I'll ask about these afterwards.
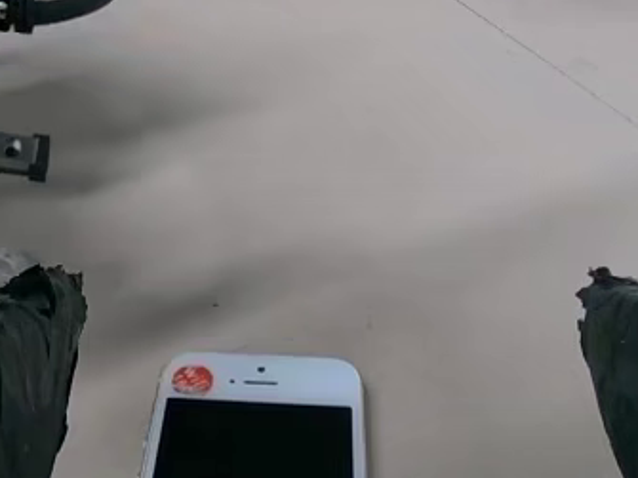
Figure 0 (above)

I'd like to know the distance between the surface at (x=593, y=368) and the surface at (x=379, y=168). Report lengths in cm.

About 17.3cm

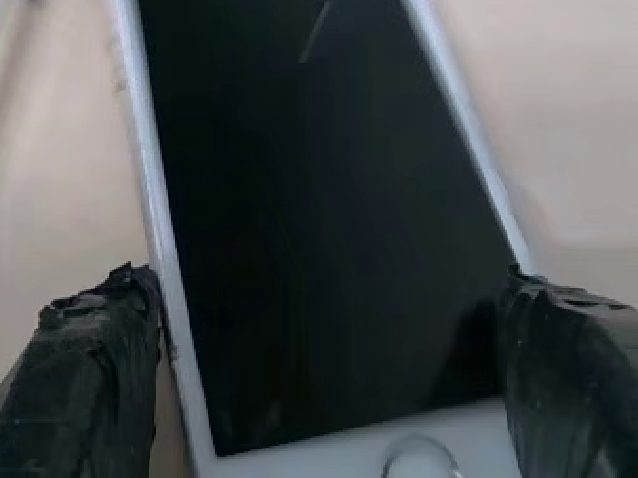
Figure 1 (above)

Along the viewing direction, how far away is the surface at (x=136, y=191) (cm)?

About 11.8cm

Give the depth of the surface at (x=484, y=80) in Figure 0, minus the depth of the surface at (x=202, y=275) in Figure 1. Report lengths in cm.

21.3cm

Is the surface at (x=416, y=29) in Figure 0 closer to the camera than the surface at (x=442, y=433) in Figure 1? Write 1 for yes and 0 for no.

0

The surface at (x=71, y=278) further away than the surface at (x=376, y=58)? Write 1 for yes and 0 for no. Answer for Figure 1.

0

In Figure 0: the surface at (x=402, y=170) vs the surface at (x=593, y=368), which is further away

The surface at (x=402, y=170)

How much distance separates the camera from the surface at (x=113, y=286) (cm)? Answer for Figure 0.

About 22.3cm

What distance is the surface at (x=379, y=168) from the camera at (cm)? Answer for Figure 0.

About 26.8cm

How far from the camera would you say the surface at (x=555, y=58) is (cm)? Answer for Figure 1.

About 14.1cm

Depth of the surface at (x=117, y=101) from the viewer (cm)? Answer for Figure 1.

About 12.7cm

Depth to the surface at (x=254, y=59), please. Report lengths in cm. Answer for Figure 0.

About 31.8cm

